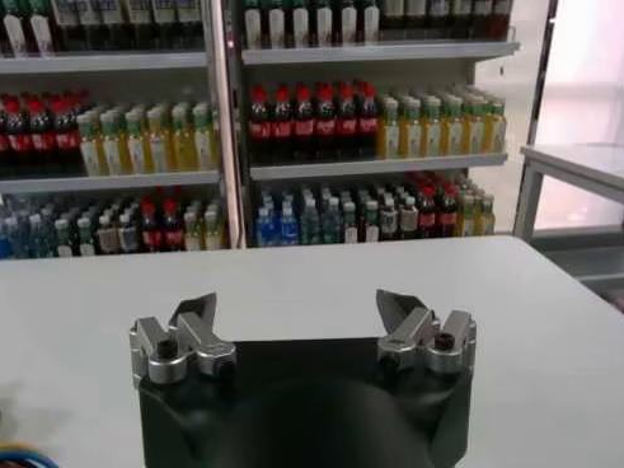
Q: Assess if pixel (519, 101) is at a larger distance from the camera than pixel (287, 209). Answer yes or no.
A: yes
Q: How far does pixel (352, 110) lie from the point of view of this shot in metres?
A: 1.41 meters
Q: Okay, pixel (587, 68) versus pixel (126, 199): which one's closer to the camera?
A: pixel (126, 199)
